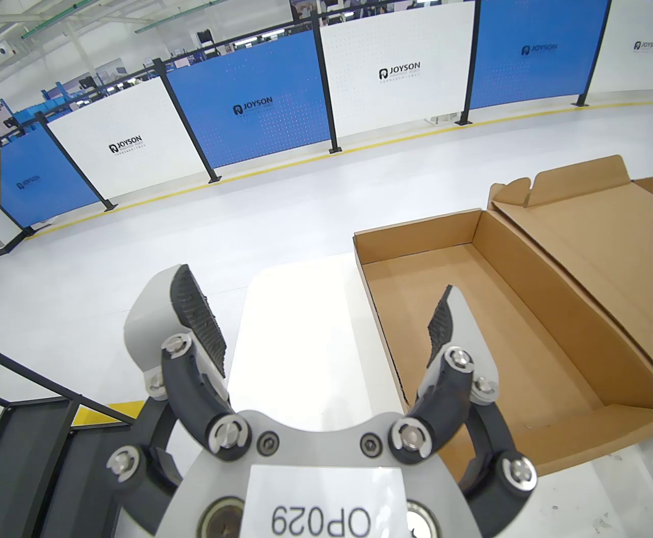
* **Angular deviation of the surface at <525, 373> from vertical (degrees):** 88°
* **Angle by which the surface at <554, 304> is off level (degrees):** 85°
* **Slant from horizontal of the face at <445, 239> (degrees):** 87°
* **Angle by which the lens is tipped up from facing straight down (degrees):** 47°
